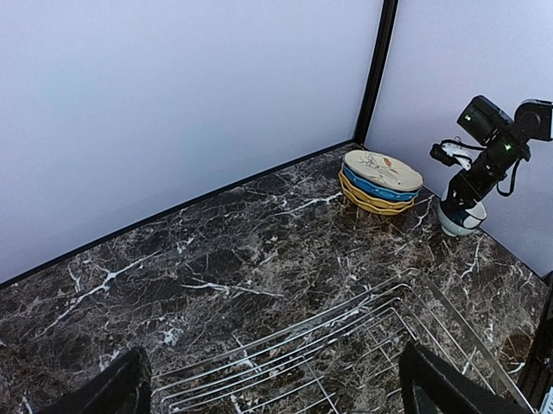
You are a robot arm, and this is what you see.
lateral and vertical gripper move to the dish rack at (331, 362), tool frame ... right: 87 millimetres, down: 274 millimetres
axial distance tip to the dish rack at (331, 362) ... 199 millimetres
